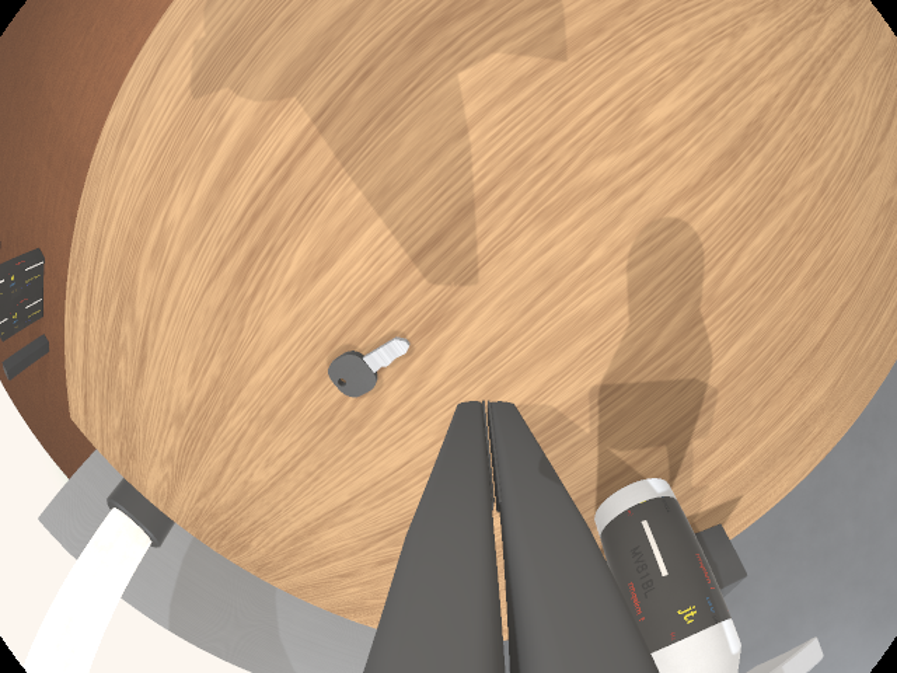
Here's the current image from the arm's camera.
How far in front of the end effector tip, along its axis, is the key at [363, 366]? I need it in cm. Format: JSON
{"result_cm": 3.0}

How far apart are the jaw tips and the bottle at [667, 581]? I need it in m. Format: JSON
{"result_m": 0.132}

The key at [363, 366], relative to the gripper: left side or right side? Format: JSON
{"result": "left"}

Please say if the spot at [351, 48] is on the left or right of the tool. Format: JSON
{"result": "left"}

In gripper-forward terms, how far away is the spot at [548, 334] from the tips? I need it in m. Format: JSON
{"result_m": 0.034}

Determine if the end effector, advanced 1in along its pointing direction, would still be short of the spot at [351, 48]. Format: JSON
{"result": true}

